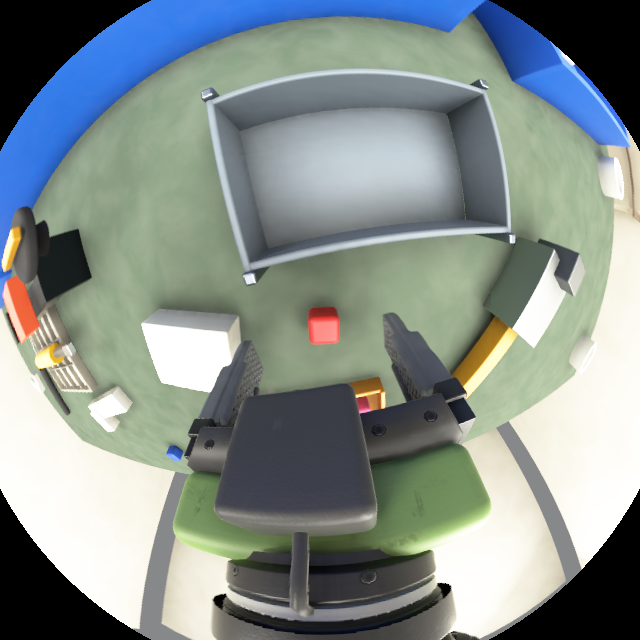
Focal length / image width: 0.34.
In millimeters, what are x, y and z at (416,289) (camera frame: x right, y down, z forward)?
(90, -29, 190)

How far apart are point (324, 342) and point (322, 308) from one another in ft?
0.096

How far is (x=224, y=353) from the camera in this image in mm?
173

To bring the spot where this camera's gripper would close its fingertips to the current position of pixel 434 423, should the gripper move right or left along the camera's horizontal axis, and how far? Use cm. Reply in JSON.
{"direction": "right", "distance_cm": 3.7}

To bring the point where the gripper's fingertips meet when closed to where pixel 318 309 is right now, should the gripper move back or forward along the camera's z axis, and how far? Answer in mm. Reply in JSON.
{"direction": "forward", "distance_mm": 29}

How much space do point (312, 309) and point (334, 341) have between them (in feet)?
0.109

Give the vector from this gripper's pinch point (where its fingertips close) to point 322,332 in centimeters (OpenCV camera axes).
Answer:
(0.3, -0.7, 1.9)

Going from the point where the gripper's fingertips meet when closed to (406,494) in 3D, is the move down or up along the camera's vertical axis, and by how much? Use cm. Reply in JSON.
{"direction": "down", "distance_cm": 2.7}

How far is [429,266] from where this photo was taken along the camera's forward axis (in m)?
0.179

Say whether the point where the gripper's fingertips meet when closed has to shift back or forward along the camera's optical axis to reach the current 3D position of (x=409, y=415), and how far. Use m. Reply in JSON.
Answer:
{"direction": "back", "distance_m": 0.095}

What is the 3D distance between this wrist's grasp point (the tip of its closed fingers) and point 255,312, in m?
0.074

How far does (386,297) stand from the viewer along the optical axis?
192 mm

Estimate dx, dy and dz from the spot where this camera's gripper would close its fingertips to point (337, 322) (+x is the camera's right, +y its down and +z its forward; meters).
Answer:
(0.015, -0.015, 0.017)

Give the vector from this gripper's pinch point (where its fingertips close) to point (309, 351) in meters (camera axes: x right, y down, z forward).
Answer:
(-0.010, 0.014, 0.059)

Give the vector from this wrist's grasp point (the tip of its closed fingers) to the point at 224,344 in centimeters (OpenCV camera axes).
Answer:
(-7.9, 0.3, 1.1)

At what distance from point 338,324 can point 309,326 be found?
23mm

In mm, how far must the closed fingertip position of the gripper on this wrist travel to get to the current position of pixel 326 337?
23

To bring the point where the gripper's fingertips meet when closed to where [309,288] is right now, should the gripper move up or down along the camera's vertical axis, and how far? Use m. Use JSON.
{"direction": "up", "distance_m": 0.044}

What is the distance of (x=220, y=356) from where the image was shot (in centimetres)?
17.4

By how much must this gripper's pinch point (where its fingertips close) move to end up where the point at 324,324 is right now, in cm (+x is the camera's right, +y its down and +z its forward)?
(0.4, -1.4, 1.6)
